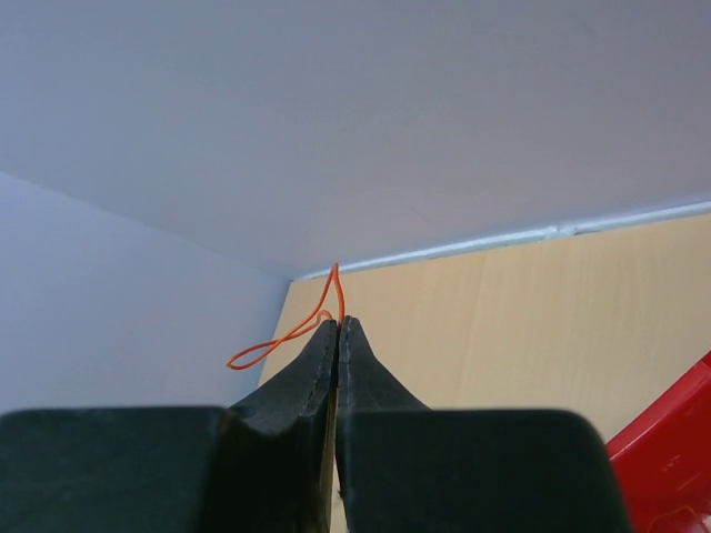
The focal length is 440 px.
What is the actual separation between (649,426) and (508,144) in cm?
19.7

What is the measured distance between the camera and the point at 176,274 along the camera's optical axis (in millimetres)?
807

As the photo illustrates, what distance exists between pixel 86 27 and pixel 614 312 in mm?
435

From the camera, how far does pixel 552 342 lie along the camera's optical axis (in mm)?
346

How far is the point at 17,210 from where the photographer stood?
693 mm

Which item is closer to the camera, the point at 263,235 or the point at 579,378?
the point at 579,378

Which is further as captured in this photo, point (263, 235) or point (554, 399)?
point (263, 235)

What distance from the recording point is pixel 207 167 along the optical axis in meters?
0.504

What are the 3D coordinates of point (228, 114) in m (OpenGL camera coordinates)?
(-0.113, 0.135, -0.382)

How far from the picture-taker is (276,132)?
389 millimetres

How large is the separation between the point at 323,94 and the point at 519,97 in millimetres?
136

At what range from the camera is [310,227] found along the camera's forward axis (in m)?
0.585

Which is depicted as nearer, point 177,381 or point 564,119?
point 564,119

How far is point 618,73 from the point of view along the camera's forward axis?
0.227 m

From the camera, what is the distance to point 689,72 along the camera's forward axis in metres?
0.214

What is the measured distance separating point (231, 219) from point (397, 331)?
0.300m

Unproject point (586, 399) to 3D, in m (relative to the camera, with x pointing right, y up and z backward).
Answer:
(0.161, -0.091, -0.307)

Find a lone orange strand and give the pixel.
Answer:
[332, 277]
